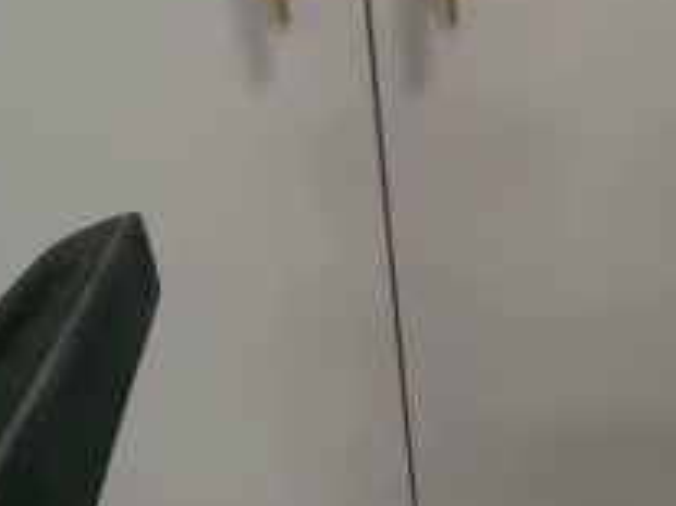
Depth-wise, which is further back, the double cabinet doors at pixel [409, 17] or the surface at [351, 220]?
surface at [351, 220]

How much distance separates the camera from the surface at [289, 112] in inches? No need to be exact. Leave out the unit.
22

Which one is closer up, the surface at [161, 484] or the surface at [386, 230]?
surface at [386, 230]

I'm wondering how far the surface at [667, 305] is from the double cabinet doors at pixel [409, 17]. [inches] No need to be exact. Leave out the unit.
9

distance from camera to the surface at [667, 305] in inches? No need to be exact. Leave out the unit.
25

